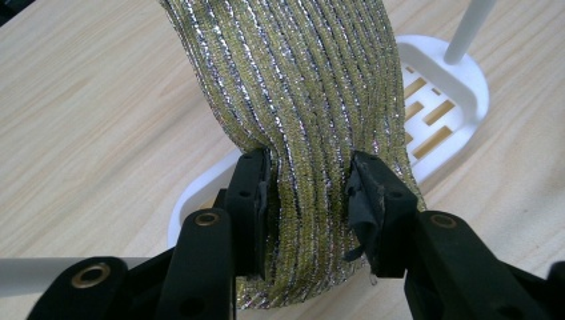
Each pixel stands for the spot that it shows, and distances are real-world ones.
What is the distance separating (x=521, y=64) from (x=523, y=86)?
1.3 centimetres

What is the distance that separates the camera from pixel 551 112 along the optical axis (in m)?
0.144

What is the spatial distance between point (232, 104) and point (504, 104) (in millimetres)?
146

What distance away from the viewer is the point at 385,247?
2.97 inches

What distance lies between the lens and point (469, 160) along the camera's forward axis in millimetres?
144

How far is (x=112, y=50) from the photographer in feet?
0.704

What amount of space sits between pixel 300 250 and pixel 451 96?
111 millimetres

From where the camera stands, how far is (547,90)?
0.148 meters

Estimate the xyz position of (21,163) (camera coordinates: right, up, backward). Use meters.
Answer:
(-0.179, -0.003, -0.197)

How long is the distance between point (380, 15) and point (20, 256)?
23.6cm

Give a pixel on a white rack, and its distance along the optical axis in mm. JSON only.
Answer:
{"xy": [440, 100], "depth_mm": 147}

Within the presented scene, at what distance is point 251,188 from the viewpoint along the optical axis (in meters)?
0.077

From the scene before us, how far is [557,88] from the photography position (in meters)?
0.148

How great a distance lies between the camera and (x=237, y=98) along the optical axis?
8.8 cm

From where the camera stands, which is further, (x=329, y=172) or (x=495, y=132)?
(x=495, y=132)

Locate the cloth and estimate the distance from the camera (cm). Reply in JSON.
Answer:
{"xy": [300, 100], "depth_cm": 8.9}

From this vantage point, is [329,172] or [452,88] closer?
[329,172]

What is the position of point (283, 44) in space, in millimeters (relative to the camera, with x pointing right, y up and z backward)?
(1, 35, -87)

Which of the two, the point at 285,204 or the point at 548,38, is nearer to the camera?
the point at 285,204
